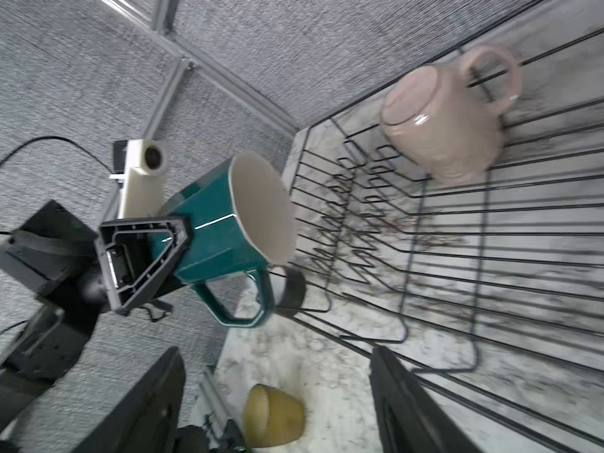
wrist image vertical delta from the tool axis to the tall pale pink mug @ column 440, row 125 = up 3.2 cm
wrist image vertical delta from the tool axis to the dark teal mug @ column 235, row 204 = up 0.9 cm
the tall pale pink mug @ column 440, row 125 left/right of gripper = right
fingertip approach distance the dark teal mug @ column 235, row 204 = 10.2 cm
the tall pale pink mug @ column 440, row 125 offset from fingertips along pointing direction = 23.0 cm
the dish rack @ column 525, row 267 fingertip range = 31.4 cm
